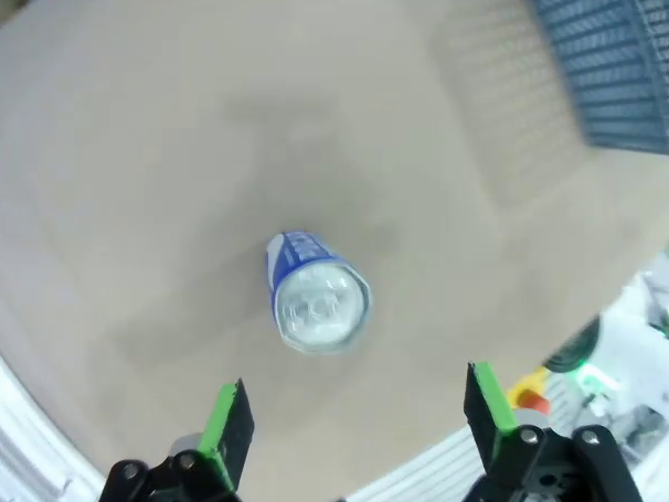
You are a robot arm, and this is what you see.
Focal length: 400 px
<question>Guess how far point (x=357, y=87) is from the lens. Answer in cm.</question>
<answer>Around 31.0 cm.</answer>
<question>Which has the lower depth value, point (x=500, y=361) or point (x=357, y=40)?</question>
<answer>point (x=357, y=40)</answer>
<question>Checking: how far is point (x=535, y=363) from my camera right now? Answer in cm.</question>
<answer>It's roughly 41.1 cm from the lens.</answer>
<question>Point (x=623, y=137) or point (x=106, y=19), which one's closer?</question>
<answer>That's point (x=106, y=19).</answer>
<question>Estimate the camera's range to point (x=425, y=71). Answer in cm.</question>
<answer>Maybe 31.8 cm.</answer>
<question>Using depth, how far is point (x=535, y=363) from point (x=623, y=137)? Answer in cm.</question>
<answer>Somewhere around 27.0 cm.</answer>
